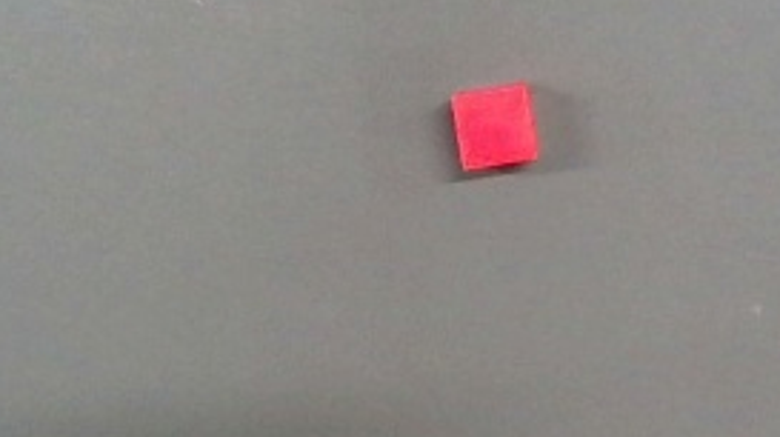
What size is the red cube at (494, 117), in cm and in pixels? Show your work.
True span ≈ 3.8 cm
Edges: (489, 87), (502, 166)
Span in the image = √((502 - 489)² + (166 - 87)²) = 80 px
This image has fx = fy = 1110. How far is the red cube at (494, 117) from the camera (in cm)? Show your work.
Depth = focal length × true span / span in the image = 1110 × 3.8 / 80 = 52.7 cm
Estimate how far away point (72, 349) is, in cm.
58.6
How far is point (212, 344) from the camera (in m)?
0.582
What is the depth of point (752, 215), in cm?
55.8
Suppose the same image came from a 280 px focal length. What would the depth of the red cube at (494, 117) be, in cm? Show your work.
Depth = focal length × true span / span in the image = 280 × 3.8 / 80 = 13.3 cm
